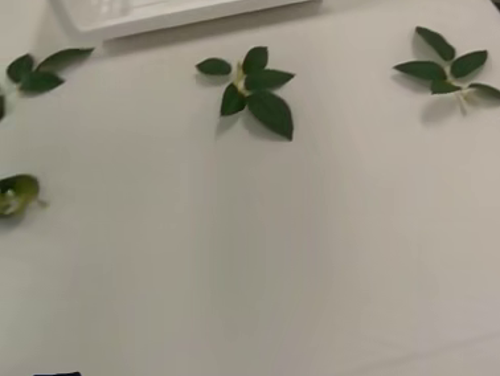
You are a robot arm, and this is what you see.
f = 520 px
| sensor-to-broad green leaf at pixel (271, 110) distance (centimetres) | 57 |
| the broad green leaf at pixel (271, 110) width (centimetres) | 4 |
